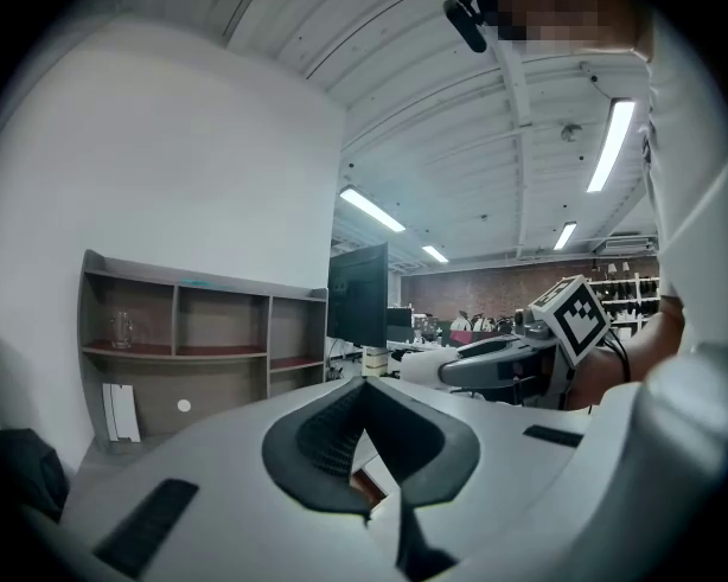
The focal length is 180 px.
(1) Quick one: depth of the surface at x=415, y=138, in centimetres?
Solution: Roughly 142.2 cm.
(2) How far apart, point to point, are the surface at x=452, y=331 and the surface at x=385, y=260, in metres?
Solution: Somewhere around 1.590 m.
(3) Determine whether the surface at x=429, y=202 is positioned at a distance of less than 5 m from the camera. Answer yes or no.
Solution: Yes.
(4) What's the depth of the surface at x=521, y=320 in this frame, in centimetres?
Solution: That's 18.3 cm.
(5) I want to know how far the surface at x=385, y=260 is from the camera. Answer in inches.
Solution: It's 46.6 in away.
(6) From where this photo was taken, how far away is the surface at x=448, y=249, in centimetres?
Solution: The depth is 433.2 cm.
